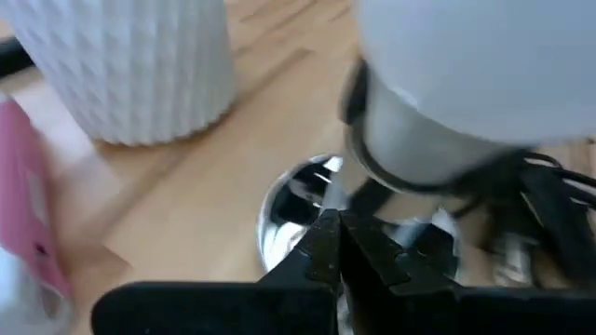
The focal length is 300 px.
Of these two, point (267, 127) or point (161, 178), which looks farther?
point (267, 127)

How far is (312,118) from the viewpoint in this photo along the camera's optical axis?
0.754 ft

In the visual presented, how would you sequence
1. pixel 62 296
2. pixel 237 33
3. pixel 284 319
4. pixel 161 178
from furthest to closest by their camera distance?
pixel 237 33 > pixel 161 178 > pixel 62 296 > pixel 284 319

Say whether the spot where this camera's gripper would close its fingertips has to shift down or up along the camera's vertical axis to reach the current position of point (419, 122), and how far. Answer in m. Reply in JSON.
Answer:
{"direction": "up", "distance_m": 0.030}

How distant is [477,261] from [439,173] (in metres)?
0.100

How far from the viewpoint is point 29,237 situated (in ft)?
0.423

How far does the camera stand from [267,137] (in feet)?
0.703

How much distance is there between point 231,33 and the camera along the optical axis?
0.322 meters

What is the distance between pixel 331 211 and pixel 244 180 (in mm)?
98

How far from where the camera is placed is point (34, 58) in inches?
6.36

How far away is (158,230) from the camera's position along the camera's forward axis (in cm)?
16.4

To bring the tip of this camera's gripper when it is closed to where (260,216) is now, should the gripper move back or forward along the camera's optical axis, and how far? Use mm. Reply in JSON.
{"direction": "forward", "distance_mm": 58}

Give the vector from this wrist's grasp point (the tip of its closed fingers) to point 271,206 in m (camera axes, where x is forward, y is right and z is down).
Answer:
(0.059, -0.027, 0.001)

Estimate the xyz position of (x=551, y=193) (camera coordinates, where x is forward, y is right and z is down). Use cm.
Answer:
(15.3, 12.9, 1.2)

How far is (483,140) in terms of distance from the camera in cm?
6.8

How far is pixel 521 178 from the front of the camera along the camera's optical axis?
164 millimetres

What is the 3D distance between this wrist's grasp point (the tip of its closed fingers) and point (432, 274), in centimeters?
5.1

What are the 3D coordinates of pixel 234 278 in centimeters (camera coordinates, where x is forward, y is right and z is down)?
(14.7, -3.3, 5.3)

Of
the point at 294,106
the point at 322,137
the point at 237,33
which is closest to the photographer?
the point at 322,137

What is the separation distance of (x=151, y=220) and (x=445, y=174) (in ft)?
0.499

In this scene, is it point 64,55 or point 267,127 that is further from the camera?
point 267,127

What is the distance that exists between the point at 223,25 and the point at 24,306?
0.172 meters

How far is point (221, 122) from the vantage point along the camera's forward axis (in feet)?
0.736

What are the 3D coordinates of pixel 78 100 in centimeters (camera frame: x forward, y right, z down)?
(17.3, -12.9, -4.0)

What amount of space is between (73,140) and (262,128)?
132 millimetres

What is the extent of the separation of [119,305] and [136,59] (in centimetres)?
15.7

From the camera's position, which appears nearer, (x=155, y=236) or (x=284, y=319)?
(x=284, y=319)
